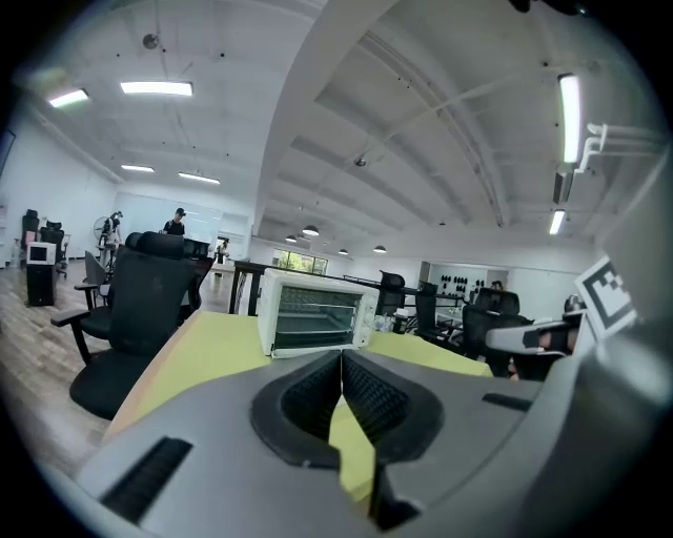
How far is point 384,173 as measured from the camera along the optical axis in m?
3.357

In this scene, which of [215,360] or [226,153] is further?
[226,153]

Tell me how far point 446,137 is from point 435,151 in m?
0.422

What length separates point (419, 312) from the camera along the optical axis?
1678 mm

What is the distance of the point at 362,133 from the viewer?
7.591ft

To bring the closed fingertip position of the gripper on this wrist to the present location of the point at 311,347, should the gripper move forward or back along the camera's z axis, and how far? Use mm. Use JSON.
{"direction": "forward", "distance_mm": 421}

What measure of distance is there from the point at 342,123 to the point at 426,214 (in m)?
3.917

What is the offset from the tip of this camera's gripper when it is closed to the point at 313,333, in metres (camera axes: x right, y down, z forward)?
(-0.098, 0.178, 0.451)

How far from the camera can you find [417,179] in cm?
320.8

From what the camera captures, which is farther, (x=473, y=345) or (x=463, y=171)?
(x=463, y=171)

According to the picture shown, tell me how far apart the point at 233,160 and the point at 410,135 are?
161.89 inches

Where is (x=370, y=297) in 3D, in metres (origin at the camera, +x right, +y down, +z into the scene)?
(0.129, 0.108, 0.627)

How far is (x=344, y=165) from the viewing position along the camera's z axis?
3292 millimetres

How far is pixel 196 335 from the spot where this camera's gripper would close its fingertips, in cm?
61.9

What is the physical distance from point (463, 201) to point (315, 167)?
3.965 m

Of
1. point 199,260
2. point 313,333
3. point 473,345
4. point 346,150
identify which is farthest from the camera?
point 346,150

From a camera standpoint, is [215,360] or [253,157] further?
[253,157]

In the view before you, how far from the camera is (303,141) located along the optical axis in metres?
2.734

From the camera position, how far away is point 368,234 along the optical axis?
20.138 feet

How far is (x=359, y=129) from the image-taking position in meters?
2.238

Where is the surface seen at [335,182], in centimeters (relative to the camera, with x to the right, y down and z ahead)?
(-6.6, -239.9, 397.5)

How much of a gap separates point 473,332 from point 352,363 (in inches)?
58.09

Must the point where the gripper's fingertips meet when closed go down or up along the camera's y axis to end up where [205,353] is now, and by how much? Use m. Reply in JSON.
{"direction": "down", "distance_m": 0.191}

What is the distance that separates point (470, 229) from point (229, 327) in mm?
6169

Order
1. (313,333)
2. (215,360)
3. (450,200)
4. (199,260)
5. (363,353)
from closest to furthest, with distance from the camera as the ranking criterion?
1. (363,353)
2. (215,360)
3. (313,333)
4. (199,260)
5. (450,200)

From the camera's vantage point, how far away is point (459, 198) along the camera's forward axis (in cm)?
340.7

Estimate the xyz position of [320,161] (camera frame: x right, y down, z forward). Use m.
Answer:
(-0.420, -2.539, 3.244)
